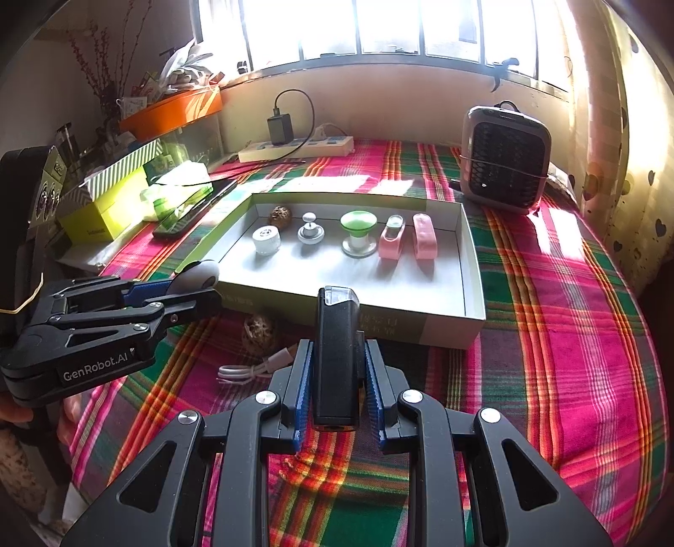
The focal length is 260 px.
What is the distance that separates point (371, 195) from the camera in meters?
0.256

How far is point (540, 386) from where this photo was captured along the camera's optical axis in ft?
0.424

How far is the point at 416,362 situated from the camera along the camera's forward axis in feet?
0.533

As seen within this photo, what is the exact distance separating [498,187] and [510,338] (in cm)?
20.1

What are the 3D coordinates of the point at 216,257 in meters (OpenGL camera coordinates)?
(-0.123, 0.026, -0.250)

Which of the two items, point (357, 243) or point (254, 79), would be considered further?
point (254, 79)

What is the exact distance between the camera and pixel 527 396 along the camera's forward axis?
0.417 feet

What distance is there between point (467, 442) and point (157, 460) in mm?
93

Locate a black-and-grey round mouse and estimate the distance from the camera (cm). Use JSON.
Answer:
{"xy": [196, 275], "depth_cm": 14.4}

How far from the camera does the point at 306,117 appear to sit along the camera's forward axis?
1.766ft

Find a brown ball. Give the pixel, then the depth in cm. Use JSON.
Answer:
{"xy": [280, 216], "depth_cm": 26.8}

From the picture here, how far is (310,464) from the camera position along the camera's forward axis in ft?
0.397

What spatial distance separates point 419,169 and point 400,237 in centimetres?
24.5

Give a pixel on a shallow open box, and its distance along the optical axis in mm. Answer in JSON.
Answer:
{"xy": [472, 295], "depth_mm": 172}

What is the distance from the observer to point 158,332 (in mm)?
104

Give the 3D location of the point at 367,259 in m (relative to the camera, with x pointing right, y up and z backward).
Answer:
(0.030, 0.021, -0.237)

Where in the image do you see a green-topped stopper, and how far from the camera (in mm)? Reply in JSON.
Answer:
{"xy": [357, 233], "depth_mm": 231}

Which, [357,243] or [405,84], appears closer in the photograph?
[357,243]

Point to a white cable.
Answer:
(252, 370)

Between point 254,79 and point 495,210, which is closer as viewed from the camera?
point 495,210

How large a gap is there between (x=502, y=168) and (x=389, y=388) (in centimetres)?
30.0

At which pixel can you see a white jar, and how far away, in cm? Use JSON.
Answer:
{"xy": [266, 240], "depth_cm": 24.5}

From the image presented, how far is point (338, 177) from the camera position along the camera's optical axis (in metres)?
0.379
